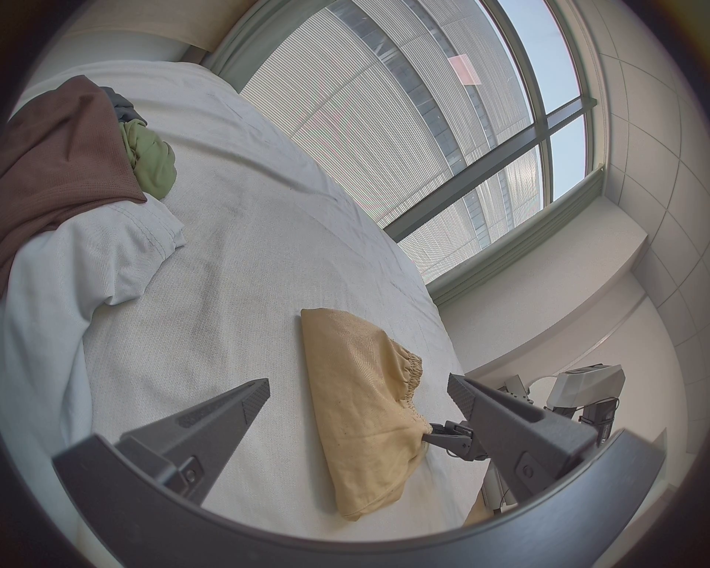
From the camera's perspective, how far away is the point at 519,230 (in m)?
1.402

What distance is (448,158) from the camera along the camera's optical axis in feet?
3.521

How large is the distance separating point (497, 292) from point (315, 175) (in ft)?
6.530

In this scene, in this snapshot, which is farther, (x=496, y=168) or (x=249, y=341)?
(x=496, y=168)

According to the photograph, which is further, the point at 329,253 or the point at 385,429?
the point at 329,253

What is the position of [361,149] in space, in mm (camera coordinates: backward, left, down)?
(-987, -48, -790)

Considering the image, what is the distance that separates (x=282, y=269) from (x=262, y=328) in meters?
0.108

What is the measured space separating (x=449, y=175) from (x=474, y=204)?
34.3 cm

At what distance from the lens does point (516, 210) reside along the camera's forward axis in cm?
137.4

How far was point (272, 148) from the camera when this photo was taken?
499 mm

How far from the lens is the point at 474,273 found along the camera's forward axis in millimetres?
1701

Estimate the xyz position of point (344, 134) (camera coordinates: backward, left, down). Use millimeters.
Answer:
(-906, 54, -837)

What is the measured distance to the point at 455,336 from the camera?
179.5 cm

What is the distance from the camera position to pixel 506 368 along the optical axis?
5.968 ft

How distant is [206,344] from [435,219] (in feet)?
5.081

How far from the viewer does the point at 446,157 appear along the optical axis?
1068 millimetres

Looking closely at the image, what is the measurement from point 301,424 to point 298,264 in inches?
9.46

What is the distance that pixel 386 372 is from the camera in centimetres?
28.5

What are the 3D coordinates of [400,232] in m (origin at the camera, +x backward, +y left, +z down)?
(-1.394, -0.353, -0.392)

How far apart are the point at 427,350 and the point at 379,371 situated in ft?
1.460

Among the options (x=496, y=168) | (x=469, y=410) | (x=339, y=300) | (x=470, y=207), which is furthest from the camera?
(x=470, y=207)

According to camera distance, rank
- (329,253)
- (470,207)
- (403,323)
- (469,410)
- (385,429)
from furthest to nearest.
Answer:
(470,207)
(403,323)
(329,253)
(385,429)
(469,410)

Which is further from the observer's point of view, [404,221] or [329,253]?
[404,221]
